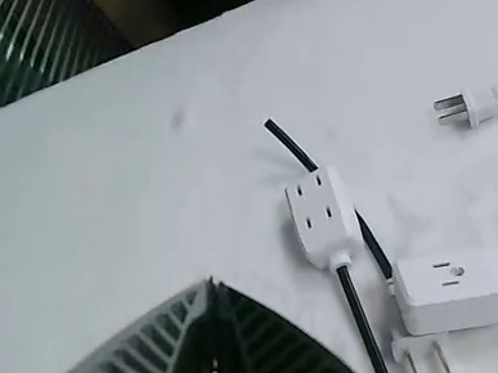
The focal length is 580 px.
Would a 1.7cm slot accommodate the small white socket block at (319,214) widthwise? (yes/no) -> no
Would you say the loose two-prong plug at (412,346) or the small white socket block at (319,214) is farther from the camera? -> The more distant is the small white socket block.
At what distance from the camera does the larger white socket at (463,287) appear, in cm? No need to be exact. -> Close to 24cm.
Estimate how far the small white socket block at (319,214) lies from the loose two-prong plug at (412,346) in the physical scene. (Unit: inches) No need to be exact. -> Best guess: 3in.
